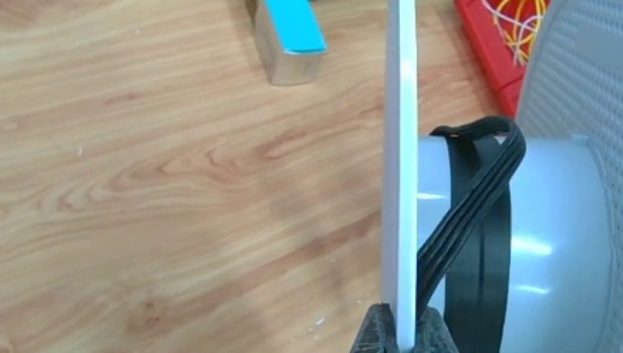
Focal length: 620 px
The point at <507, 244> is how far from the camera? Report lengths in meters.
approximately 0.161 meters
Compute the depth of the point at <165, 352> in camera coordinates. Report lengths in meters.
approximately 0.437 meters
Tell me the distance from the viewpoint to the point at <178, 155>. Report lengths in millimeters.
approximately 515 millimeters
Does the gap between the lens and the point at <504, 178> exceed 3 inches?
yes
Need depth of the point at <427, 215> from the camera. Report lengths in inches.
approximately 6.2 inches
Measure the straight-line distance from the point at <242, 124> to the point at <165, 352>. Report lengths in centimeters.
approximately 20.3 centimeters
